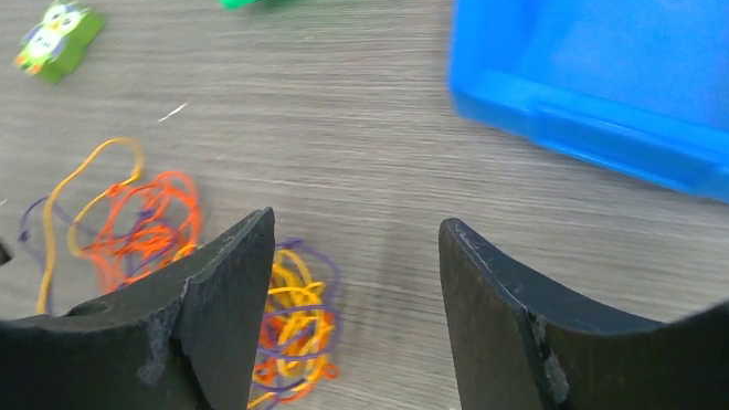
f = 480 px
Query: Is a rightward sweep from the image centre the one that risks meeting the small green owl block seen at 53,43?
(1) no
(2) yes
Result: 1
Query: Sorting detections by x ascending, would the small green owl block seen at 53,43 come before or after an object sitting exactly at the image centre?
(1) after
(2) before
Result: 2
